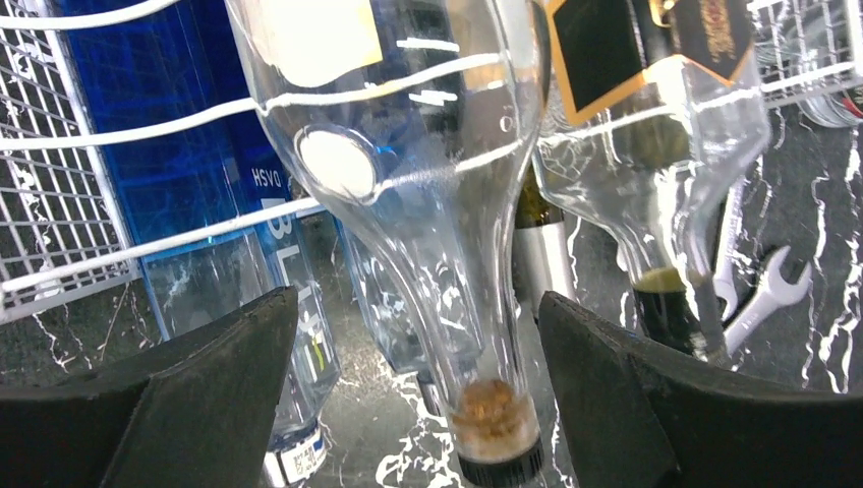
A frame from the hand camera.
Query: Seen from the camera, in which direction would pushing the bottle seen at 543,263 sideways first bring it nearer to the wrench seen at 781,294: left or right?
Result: Right
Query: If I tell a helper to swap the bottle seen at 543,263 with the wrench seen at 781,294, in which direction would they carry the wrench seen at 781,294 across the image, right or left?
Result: Left
